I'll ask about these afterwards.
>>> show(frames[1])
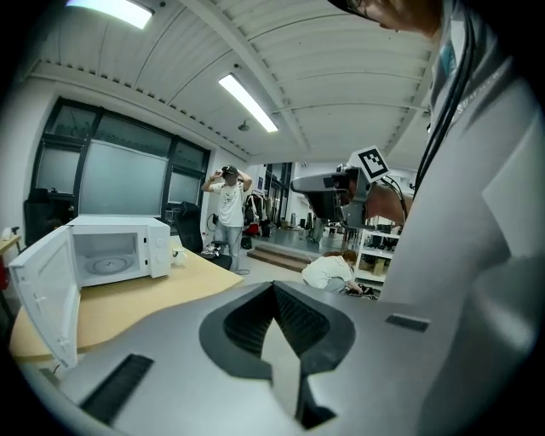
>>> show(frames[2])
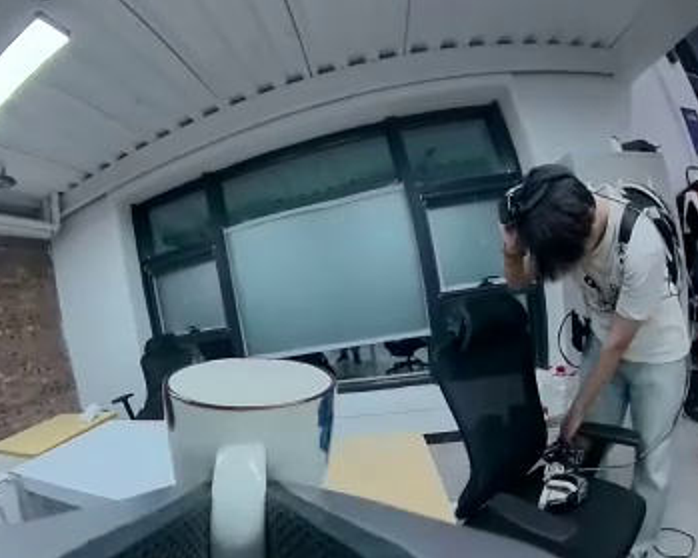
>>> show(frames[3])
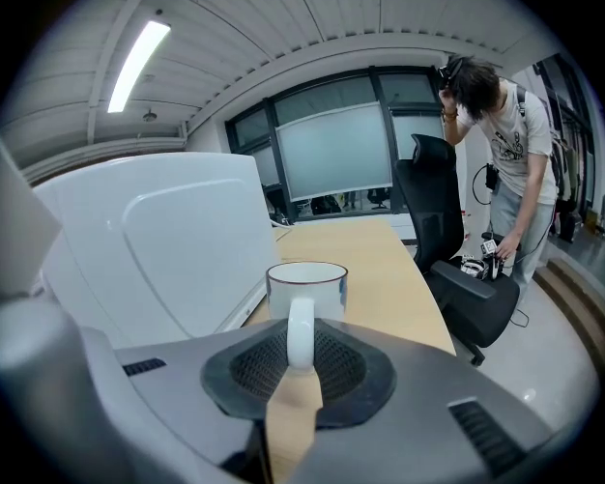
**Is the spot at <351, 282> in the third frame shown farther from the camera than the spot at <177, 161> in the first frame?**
nope

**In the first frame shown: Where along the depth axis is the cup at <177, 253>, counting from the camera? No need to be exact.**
0.7 meters

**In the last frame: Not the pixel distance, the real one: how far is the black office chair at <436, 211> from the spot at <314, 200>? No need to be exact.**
2.0 meters

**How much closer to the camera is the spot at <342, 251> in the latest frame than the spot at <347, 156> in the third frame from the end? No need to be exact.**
2.2 meters

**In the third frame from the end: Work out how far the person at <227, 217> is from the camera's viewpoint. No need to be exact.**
1.8 meters

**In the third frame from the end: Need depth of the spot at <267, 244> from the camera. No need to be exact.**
3.7 meters

